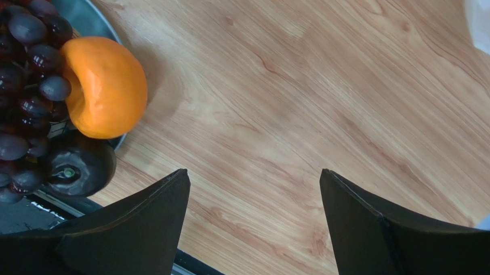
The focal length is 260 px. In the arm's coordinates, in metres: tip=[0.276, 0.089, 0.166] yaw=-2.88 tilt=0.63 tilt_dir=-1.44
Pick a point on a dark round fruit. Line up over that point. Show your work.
Dark round fruit: pixel (27, 28)
Spot straight below the gripper: (243, 125)
Error right in the image: about -0.150 m
Error up in the image: about 0.087 m
Image right, in the arm's axes = (cos(yaw), sin(yaw)) = (cos(-2.88), sin(-2.88)) = (-0.966, -0.259)
Image up, in the arm's axes = (-sin(yaw), cos(yaw)) = (0.259, -0.966)
Move = error right * image right + error up * image up = -0.150 * (-0.966, -0.259) + 0.087 * (0.259, -0.966) = (0.167, -0.045) m
Goal = tip + move = (0.276, 0.089) + (0.167, -0.045) = (0.443, 0.044) m
Distance to move = sqrt(0.167^2 + (-0.045)^2) = 0.173 m
Lined up to begin with (within 0.02 m)? 0.173 >= 0.02, so no
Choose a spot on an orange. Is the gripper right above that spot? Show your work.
Orange: pixel (106, 101)
Spot straight below the gripper: (243, 125)
Error right in the image: about -0.109 m
Error up in the image: about 0.037 m
Image right, in the arm's axes = (cos(yaw), sin(yaw)) = (cos(-2.88), sin(-2.88)) = (-0.966, -0.259)
Image up, in the arm's axes = (-sin(yaw), cos(yaw)) = (0.259, -0.966)
Move = error right * image right + error up * image up = -0.109 * (-0.966, -0.259) + 0.037 * (0.259, -0.966) = (0.115, -0.008) m
Goal = tip + move = (0.276, 0.089) + (0.115, -0.008) = (0.391, 0.081) m
Distance to move = sqrt(0.115^2 + (-0.008)^2) = 0.115 m
Lined up (within 0.02 m)? 0.115 >= 0.02, so no
